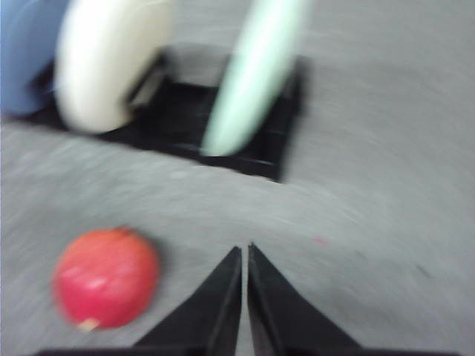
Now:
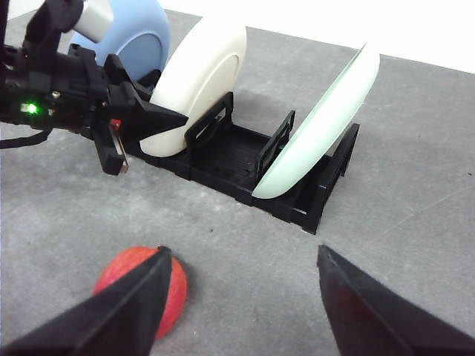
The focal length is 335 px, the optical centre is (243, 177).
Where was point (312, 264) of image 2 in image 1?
[282, 213]
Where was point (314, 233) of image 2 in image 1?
[279, 181]
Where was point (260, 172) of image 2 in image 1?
hidden
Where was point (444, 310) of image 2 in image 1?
[417, 232]
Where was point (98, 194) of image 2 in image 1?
[48, 184]
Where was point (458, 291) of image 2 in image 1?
[429, 211]
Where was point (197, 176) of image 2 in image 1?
[150, 145]
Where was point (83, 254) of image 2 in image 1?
[43, 249]
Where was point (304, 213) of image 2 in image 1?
[266, 163]
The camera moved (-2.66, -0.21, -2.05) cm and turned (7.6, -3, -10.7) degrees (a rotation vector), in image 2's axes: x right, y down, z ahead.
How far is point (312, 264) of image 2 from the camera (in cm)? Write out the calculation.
Match in image 1: (282, 213)
Lens distortion: small
Corrected for the turn = (282, 213) rotated by (-7.6, 3, 10.7) degrees = (289, 268)
Parallax in x = 289 − 312 = -23 px
Pixels from centre = 289 − 243 = 46 px
Depth = (focal length × move right − pixels from centre × move ahead) / parallax = (335 × (-2.66) − 46 × (-2.05)) / (-23) = (-891.1 − (-94.3)) / (-23) = -796.8 / (-23) = 34.6 cm
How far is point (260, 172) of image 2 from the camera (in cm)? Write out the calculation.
Match in image 1: hidden, so can't triangulate
Depth by eye ≈ 39.0 cm
